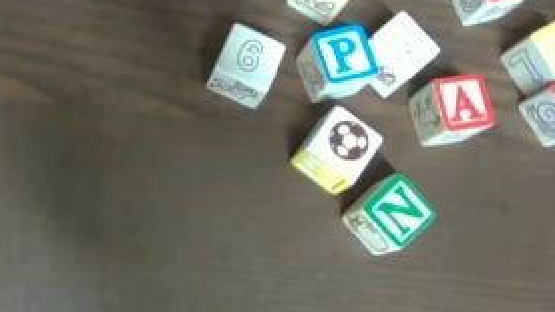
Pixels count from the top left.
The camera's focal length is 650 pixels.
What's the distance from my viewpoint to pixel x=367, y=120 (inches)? About 15 in from the camera.
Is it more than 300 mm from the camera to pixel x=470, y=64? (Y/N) Y
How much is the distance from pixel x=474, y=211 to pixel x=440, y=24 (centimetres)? About 11 cm, straight-line.
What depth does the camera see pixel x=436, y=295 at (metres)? Close to 0.36 m.
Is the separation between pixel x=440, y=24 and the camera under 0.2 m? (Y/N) N
